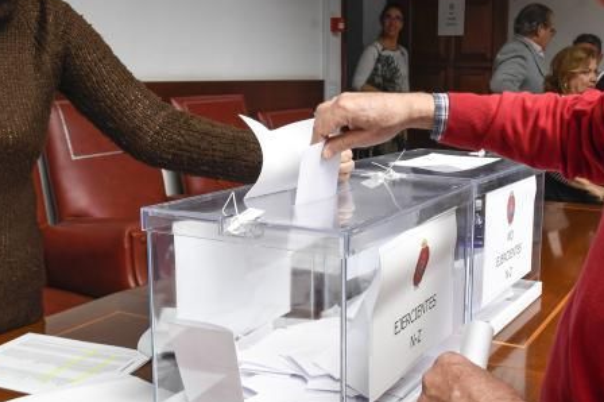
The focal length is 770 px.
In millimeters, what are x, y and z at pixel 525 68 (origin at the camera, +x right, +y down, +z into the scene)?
(1402, -835, 4735)

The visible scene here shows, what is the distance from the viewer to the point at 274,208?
3.07ft

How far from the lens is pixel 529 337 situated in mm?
1224

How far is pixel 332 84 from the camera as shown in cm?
532

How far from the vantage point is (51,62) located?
4.66 feet

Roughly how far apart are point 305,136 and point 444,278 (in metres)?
0.26

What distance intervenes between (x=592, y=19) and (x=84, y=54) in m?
5.39

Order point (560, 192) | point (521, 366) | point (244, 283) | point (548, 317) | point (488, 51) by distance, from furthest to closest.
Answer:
point (488, 51) > point (560, 192) > point (548, 317) > point (521, 366) > point (244, 283)

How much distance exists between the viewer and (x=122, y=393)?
1.04 m

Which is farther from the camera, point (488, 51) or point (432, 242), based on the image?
point (488, 51)

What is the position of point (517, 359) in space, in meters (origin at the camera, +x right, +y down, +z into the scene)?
(0.32, 0.24, 1.14)

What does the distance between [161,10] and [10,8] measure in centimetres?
260

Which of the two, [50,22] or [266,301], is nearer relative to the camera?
[266,301]

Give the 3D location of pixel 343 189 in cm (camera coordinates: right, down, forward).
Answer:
(6, -2, 110)

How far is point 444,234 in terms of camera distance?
3.31 ft

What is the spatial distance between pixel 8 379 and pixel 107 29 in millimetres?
2729

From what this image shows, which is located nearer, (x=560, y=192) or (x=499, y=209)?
(x=499, y=209)

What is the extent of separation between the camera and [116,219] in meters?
2.69

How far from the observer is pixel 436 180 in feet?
3.81

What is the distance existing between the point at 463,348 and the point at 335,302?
15 centimetres

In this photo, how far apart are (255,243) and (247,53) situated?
3765 mm

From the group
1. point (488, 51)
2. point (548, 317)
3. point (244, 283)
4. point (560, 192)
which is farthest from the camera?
point (488, 51)

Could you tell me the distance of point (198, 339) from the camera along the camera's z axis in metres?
0.86
